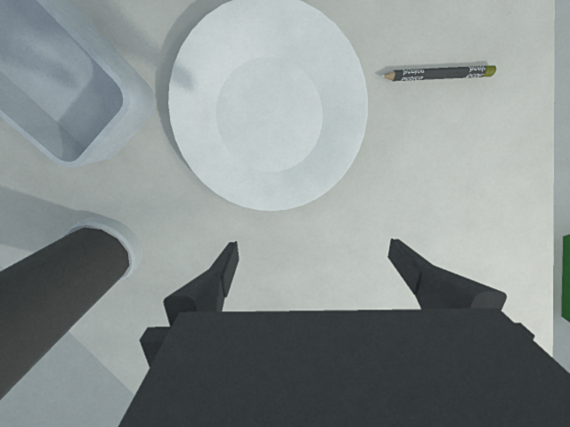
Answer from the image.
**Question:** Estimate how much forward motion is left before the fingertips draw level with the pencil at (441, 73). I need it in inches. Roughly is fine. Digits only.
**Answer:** 6

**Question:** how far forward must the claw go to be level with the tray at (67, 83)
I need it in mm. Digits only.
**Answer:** 155

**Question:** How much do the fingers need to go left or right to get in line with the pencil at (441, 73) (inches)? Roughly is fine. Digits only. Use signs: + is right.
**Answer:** 5

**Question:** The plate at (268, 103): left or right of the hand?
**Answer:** left

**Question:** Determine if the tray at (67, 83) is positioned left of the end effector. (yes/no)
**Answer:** yes

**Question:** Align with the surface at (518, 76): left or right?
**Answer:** right

